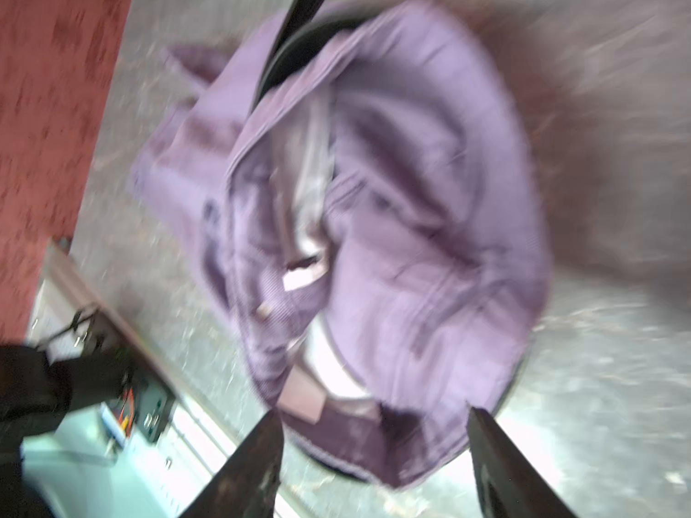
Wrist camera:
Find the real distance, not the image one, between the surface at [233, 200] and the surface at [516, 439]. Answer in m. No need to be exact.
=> 0.23
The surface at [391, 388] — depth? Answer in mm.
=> 206
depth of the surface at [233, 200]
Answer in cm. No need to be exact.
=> 18
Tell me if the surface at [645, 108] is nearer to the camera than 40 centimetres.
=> Yep
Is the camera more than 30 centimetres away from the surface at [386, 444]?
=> Nope
